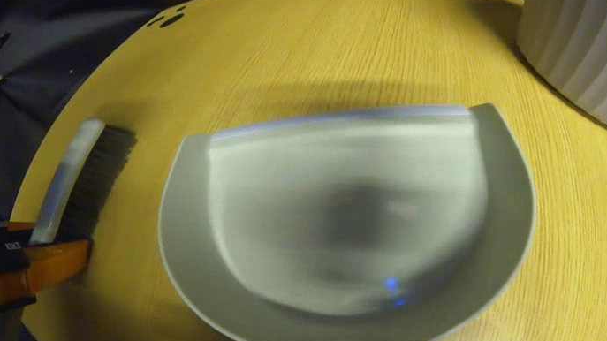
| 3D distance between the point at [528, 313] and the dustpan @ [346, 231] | 13.6cm |
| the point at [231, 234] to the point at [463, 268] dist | 14.4cm |
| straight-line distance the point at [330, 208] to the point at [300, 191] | 2.3cm |
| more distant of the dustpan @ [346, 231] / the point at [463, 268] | the dustpan @ [346, 231] |
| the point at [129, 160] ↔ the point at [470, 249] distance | 31.5cm |
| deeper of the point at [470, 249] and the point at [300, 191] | the point at [300, 191] |
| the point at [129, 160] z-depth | 26.1cm |
